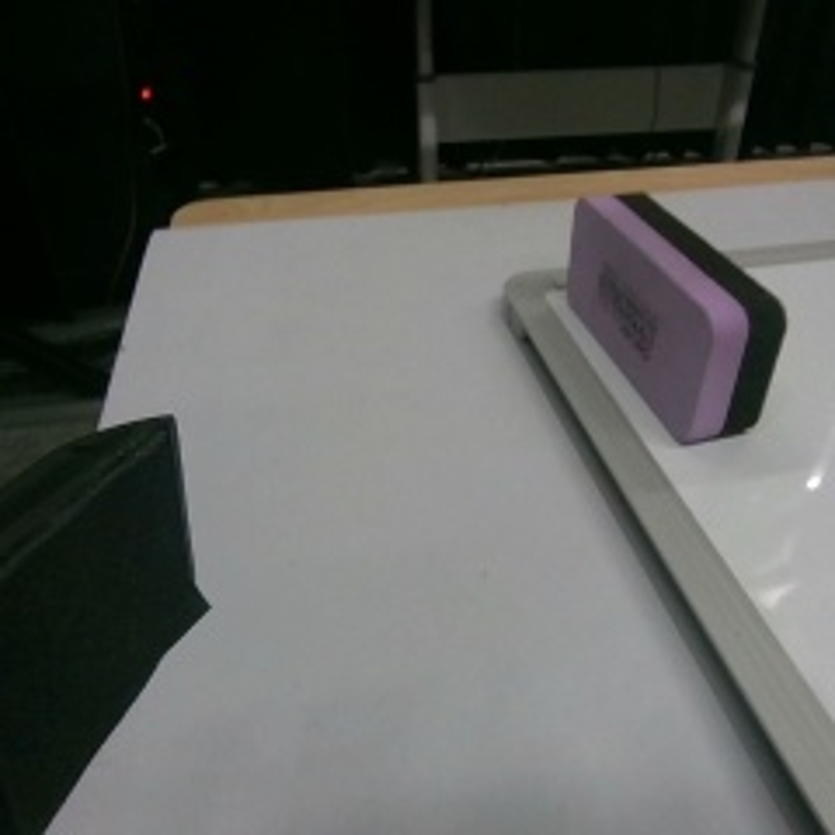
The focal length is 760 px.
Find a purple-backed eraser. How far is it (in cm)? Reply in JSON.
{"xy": [673, 314], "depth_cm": 25.0}
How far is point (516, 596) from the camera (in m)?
0.220
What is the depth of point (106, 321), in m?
1.449
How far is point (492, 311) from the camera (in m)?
0.351
